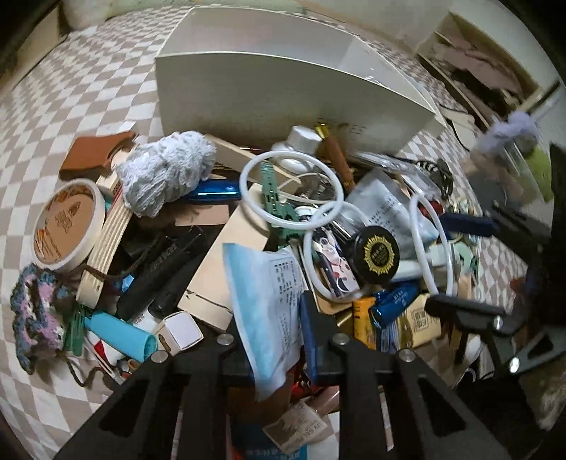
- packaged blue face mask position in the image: (262,304)
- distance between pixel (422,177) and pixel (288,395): 28.0 cm
